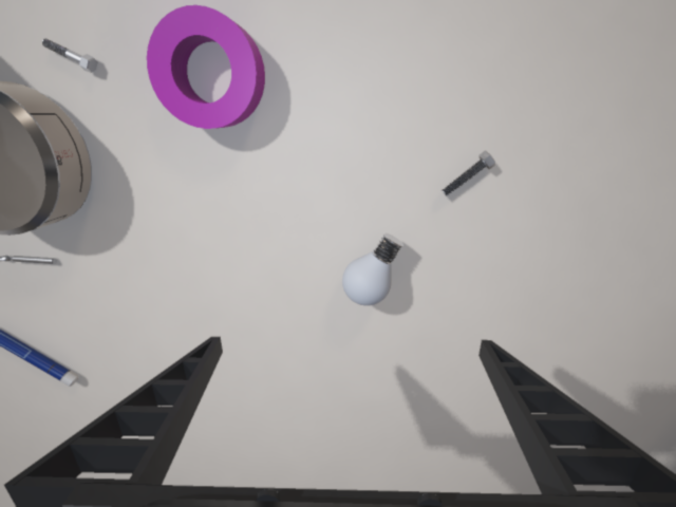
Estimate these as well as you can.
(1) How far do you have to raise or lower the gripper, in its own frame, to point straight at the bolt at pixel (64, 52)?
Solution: Up 4.4 inches.
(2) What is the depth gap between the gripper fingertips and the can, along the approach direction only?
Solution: About 3.1 inches.
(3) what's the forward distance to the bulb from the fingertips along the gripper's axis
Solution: About 3.0 inches.
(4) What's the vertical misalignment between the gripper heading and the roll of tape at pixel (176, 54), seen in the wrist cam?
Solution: Up 4.3 inches.
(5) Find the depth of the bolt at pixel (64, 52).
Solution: About 8.1 inches.
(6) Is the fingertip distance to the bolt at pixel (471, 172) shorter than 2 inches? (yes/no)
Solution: No.
